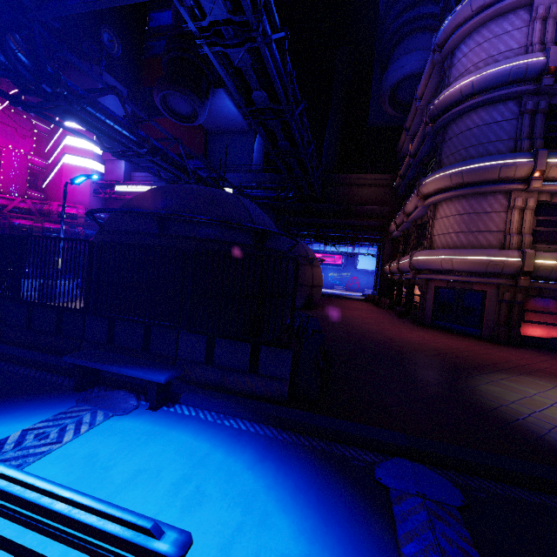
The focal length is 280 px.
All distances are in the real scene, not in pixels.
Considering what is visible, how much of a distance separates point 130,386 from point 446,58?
24.2m

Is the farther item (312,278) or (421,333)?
(312,278)

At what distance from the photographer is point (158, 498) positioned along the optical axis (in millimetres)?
3068

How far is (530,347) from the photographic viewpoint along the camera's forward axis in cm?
1361

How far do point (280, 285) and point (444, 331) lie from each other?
12.0m

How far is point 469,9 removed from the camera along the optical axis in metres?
15.1

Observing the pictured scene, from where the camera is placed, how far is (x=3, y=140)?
33219 millimetres

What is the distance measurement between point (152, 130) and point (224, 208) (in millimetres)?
48701

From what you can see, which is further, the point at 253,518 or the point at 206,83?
the point at 206,83

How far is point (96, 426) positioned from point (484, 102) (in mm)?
20537

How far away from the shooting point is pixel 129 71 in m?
49.5

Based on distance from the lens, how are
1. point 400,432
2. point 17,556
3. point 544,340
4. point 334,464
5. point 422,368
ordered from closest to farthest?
point 17,556 < point 334,464 < point 400,432 < point 422,368 < point 544,340

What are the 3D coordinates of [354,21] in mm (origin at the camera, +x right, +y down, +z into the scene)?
(12245, -41353, 44781)

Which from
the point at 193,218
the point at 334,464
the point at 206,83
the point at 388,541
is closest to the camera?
the point at 388,541

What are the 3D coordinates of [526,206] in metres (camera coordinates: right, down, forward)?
(12.23, -3.53, 13.71)

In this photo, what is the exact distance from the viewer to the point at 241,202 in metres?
9.55

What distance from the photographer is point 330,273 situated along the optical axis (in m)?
54.6

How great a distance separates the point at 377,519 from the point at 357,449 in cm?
123

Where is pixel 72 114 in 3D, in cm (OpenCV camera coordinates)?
(-967, -771, 1309)

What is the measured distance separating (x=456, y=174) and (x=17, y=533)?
18922mm

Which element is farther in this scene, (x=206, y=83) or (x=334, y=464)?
(x=206, y=83)

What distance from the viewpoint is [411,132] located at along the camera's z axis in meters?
26.7

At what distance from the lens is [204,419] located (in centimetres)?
470
